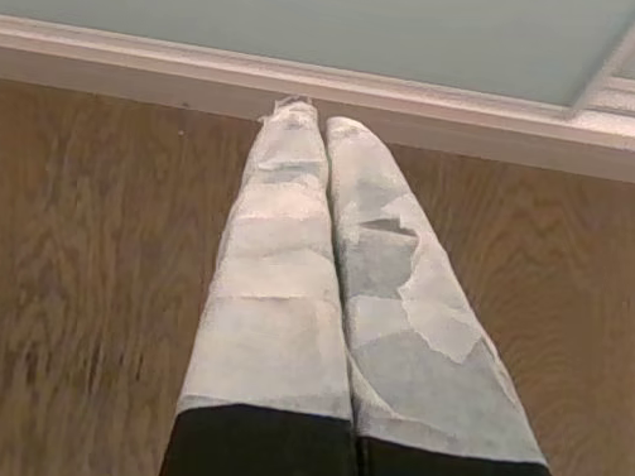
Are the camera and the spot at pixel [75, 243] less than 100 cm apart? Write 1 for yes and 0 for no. 1
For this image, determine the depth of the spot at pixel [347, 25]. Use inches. About 26.3 in.
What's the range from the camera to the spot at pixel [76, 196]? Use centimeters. About 72.6 cm.
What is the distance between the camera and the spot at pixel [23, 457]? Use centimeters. About 64.0 cm.
